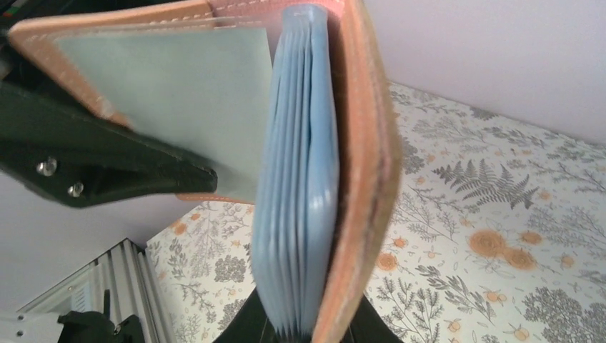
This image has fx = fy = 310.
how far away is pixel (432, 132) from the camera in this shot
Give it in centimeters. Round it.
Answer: Looks like 62cm.
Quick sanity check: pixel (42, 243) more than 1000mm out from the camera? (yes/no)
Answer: no
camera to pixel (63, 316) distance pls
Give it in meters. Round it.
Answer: Roughly 0.36m.
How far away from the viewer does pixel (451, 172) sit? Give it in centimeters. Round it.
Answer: About 54cm.
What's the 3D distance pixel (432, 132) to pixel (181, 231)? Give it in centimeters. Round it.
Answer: About 56cm.
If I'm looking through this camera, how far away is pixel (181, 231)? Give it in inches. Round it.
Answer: I'd say 25in.
